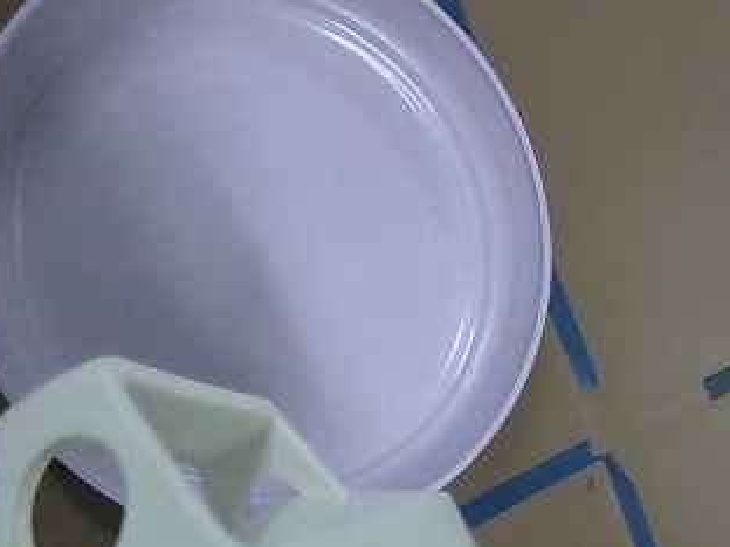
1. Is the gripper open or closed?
Can't tell from this view
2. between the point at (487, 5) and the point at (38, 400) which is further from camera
Comparing the point at (38, 400) and the point at (487, 5), the more distant object is the point at (487, 5).
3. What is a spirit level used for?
It is used to check whether a surface is perfectly horizontal or vertical.
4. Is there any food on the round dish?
No, it's empty
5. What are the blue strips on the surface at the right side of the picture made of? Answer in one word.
Tape
